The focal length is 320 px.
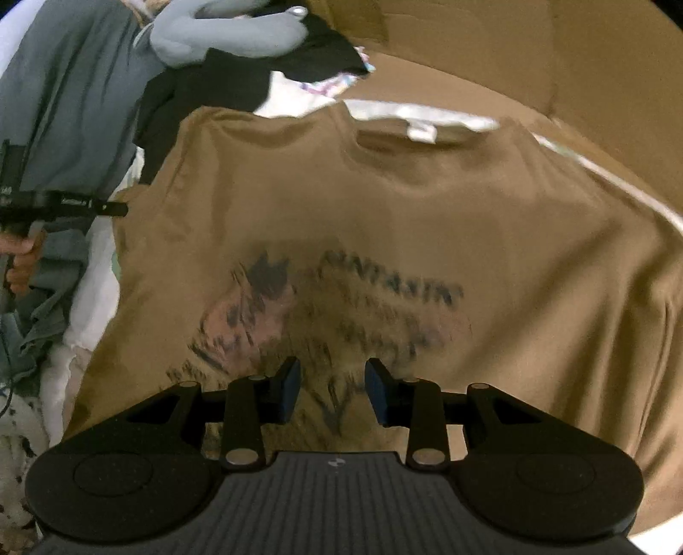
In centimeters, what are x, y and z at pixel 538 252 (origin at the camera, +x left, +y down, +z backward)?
(-13.6, -2.8, -18.9)

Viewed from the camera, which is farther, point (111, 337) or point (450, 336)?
point (111, 337)

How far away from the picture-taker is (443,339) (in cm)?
19.2

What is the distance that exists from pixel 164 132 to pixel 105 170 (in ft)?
0.451

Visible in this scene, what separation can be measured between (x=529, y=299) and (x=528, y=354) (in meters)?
0.036

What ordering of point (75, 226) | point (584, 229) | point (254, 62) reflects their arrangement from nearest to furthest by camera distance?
point (584, 229) → point (254, 62) → point (75, 226)

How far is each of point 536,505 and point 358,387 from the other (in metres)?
0.159

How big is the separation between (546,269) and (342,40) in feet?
1.598

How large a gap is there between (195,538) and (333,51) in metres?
0.555

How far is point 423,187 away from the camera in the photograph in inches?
9.75

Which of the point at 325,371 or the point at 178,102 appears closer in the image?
the point at 325,371

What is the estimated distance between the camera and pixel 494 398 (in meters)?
0.079

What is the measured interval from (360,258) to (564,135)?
0.282 m

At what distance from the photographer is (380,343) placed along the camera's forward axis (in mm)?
204

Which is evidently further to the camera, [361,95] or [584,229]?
[361,95]

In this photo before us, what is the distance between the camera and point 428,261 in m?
0.215

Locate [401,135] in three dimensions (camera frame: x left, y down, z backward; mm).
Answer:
(-57, -156, -282)

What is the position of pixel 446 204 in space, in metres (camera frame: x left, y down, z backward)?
(-0.079, -0.069, -0.229)

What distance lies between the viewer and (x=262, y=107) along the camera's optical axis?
1.152 feet

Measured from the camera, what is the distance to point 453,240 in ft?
0.704

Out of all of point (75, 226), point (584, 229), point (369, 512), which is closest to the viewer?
point (369, 512)

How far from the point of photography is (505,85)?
29.0 centimetres

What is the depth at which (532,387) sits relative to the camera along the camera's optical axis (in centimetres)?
16.1
